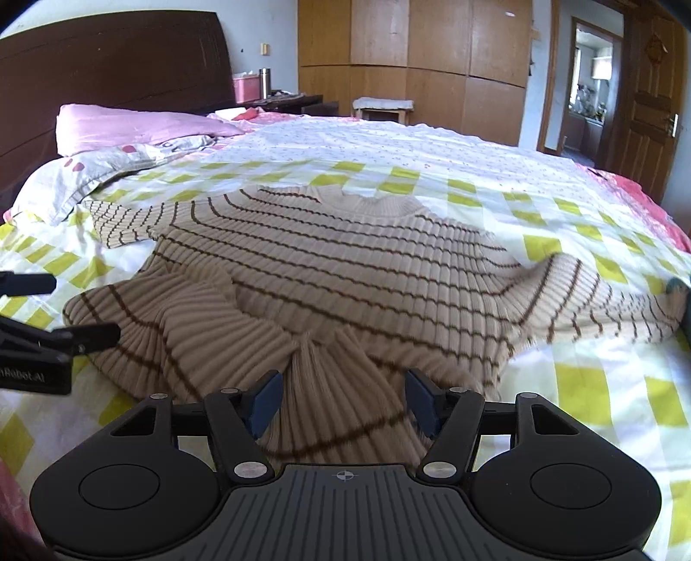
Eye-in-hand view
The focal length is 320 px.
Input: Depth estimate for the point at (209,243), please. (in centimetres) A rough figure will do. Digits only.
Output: 34
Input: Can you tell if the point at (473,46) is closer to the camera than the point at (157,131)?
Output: no
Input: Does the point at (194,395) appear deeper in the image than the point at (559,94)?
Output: no
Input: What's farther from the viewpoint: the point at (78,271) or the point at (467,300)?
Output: point at (78,271)
